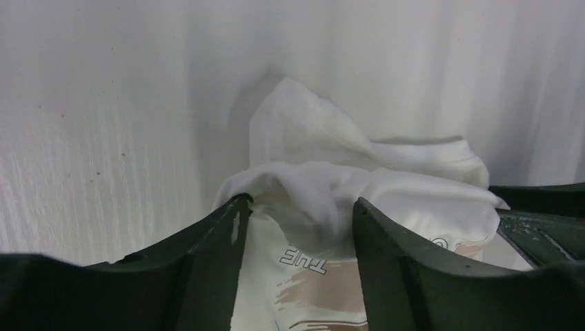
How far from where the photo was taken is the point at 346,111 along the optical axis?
0.19m

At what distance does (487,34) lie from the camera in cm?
23.5

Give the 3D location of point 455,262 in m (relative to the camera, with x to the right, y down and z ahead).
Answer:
(0.037, 0.023, 0.070)

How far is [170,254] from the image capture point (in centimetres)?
7.7

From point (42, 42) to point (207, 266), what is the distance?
115 millimetres

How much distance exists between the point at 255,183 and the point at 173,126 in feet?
0.17

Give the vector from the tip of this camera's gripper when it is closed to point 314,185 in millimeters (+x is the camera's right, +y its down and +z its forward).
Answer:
(8, -10, -9)

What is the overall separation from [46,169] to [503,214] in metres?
0.29

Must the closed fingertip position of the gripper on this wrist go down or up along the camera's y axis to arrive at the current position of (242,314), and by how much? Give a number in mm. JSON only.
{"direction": "down", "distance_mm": 76}

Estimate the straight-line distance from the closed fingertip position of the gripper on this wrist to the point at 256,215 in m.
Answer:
0.02

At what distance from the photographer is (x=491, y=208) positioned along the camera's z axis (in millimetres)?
226

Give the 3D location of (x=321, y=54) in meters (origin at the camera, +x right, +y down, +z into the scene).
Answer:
(0.014, -0.065, 0.175)

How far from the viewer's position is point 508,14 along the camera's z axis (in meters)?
0.24

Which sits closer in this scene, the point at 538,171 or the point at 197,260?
the point at 197,260

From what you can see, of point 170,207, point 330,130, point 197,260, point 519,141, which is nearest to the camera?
point 197,260

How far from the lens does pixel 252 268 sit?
6.86 inches

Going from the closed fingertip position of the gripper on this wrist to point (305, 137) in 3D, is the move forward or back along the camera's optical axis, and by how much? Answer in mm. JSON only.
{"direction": "forward", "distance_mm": 26}

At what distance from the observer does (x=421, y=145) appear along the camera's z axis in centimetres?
23.1

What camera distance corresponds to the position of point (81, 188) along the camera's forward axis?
0.14 m

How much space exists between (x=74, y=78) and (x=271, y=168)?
0.09m

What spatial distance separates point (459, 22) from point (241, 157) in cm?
18.9

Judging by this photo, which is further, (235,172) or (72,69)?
(235,172)

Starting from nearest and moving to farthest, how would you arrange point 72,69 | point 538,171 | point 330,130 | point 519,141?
point 72,69 < point 330,130 < point 519,141 < point 538,171

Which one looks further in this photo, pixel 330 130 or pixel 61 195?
pixel 330 130

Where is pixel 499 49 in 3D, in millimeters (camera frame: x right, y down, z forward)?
(169, -97, 247)

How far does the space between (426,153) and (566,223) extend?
0.11 m

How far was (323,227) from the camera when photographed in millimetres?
132
